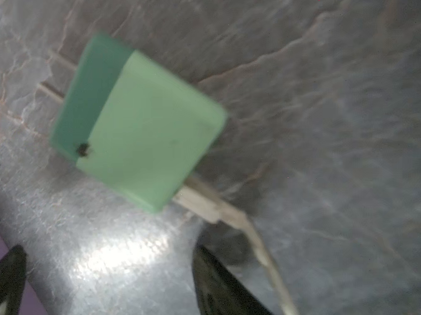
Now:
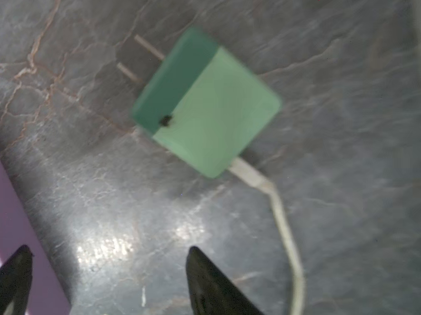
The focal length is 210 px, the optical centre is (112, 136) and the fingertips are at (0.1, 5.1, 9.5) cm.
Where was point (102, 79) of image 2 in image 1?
[42, 98]
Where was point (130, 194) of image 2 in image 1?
[90, 221]
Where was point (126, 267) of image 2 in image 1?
[97, 299]
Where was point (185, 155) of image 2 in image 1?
[113, 188]
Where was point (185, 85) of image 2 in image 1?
[95, 108]
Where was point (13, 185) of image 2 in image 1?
out of view
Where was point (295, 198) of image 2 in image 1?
[288, 229]
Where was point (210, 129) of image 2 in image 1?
[134, 158]
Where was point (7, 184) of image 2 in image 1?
out of view
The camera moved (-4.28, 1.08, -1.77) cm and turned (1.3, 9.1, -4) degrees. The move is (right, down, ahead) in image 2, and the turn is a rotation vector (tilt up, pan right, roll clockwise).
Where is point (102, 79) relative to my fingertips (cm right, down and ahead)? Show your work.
Match in image 1: (42, 98)
Lens distortion: small
With the camera's turn undone = (42, 98) rotated by (-1.3, -9.1, 4) degrees = (6, 94)
Disparity in x = 6 − 102 = -96 px
Pixels from centre = 6 − 112 = -106 px
Depth = (focal length × move right − pixels from centre × move ahead) ÷ disparity = (210 × (-4.28) − (-106) × (-1.77)) ÷ (-96) = (-898.8 − 187.62) ÷ (-96) = -1086.42 ÷ (-96) = 11.3 cm
Right of the camera ≈ -0.5 cm
Down from the camera ≈ -2.9 cm
From the fingertips = (right, down, depth) − fingertips = (-0.5, -2.9, 11.3) − (0.1, 5.1, 9.5) = (-0.6, -8.0, 1.8) cm
Would the fingertips close on that exact spot? no
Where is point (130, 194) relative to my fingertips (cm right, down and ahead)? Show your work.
Match in image 1: (90, 221)
Lens distortion: small
With the camera's turn undone = (90, 221) rotated by (-1.3, -9.1, 4) degrees = (49, 226)
Disparity in x = 49 − 130 = -81 px
Pixels from centre = 49 − 112 = -63 px
Depth = (focal length × move right − pixels from centre × move ahead) ÷ disparity = (210 × (-4.28) − (-63) × (-1.77)) ÷ (-81) = (-898.8 − 111.51) ÷ (-81) = -1010.31 ÷ (-81) = 12.5 cm
Right of the camera ≈ 1.1 cm
Down from the camera ≈ 3.2 cm
From the fingertips = (right, down, depth) − fingertips = (1.1, 3.2, 12.5) − (0.1, 5.1, 9.5) = (1.0, -1.9, 3.0) cm
Would the fingertips close on that exact spot? no
